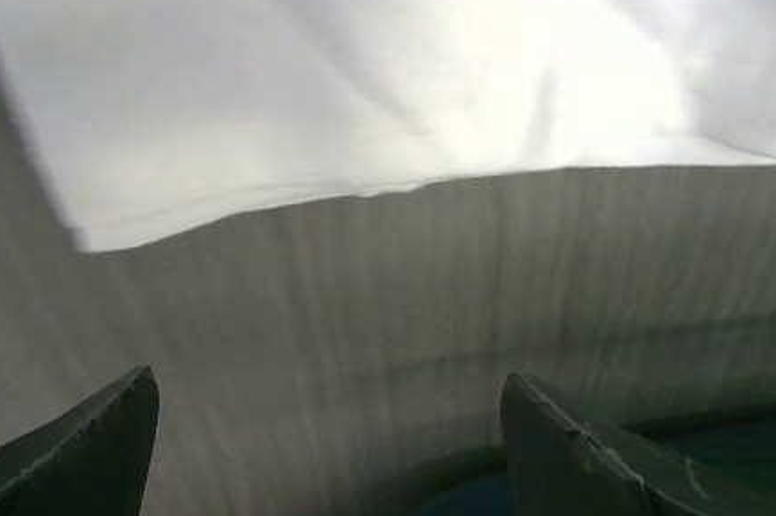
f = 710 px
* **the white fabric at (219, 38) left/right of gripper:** Left.
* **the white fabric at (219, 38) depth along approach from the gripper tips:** 7.2 centimetres.
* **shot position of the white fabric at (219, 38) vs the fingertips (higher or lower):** Higher.
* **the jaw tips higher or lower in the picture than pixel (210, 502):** Higher.
